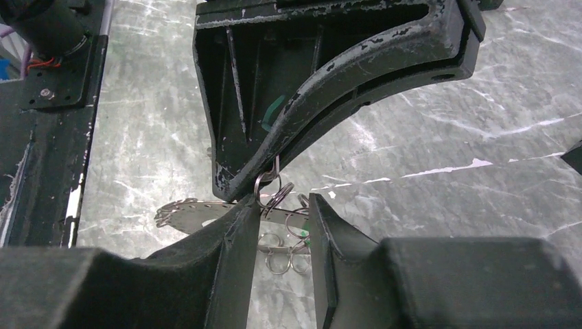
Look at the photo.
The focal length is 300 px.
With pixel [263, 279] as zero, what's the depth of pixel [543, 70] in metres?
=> Depth-wise, pixel [543, 70] exceeds pixel [263, 279] by 0.098 meters.
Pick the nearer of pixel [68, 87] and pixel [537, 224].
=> Looking at pixel [68, 87] and pixel [537, 224], what sits nearer the lens is pixel [537, 224].
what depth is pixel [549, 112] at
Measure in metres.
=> Relative to the camera, pixel [549, 112] sits at a depth of 0.344 meters.
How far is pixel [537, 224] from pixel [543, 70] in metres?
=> The estimated distance from pixel [543, 70] to pixel [537, 224] is 0.206 meters.
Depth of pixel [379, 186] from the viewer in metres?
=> From the lens, pixel [379, 186] is about 0.307 meters away.
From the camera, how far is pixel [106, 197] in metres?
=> Seen from the camera, pixel [106, 197] lies at a depth of 0.304 meters.
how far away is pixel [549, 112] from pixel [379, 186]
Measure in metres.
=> The Euclidean distance from pixel [379, 186] to pixel [549, 112] measures 0.229 meters.
